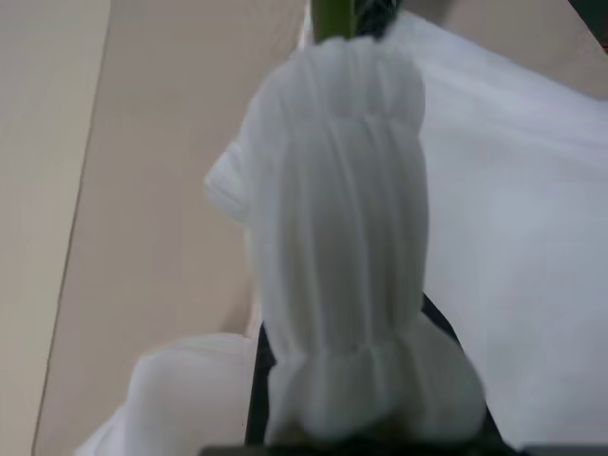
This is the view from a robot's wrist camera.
Which is further into the scene, the surface at [80, 385] or the surface at [211, 104]?
1: the surface at [211, 104] 2: the surface at [80, 385]
Answer:
1
What's the depth to the surface at [56, 440]?
1: 20.6 cm 2: 4.8 cm 3: 2.3 cm 4: 10.0 cm
Answer:
1
Taking depth into account, what's the distance between the surface at [517, 99] and the surface at [138, 424]?
1: 14.0 cm 2: 25.1 cm
Answer:
2
how far away is the surface at [478, 367] from the camera in this shot
1: 9.1 cm 2: 16.7 cm
Answer:
2
Estimate, in the real 3D scene, the distance from the surface at [56, 440] to the surface at [478, 367].
1: 5.4 cm 2: 22.7 cm 3: 11.1 cm 4: 2.7 cm
Answer:
2
What's the range from the camera to the surface at [138, 424]?
1: 10.0 cm 2: 15.9 cm
Answer:
2
